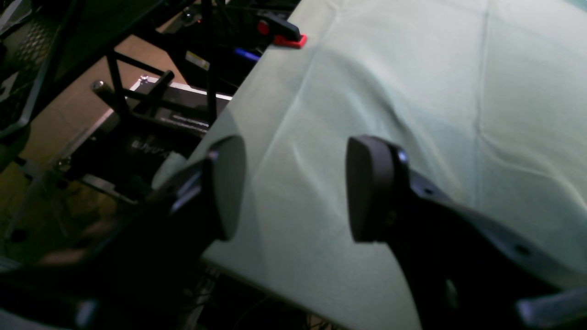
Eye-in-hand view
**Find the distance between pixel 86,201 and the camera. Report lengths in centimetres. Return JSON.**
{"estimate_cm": 119.1}

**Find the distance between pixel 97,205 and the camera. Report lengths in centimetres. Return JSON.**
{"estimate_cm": 117.2}

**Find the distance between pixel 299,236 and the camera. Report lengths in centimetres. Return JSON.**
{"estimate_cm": 27.4}

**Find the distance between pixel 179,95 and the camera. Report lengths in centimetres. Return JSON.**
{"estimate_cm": 108.6}

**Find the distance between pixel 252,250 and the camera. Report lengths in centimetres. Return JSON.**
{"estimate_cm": 27.4}

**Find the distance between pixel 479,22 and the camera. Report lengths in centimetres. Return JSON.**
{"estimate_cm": 40.4}

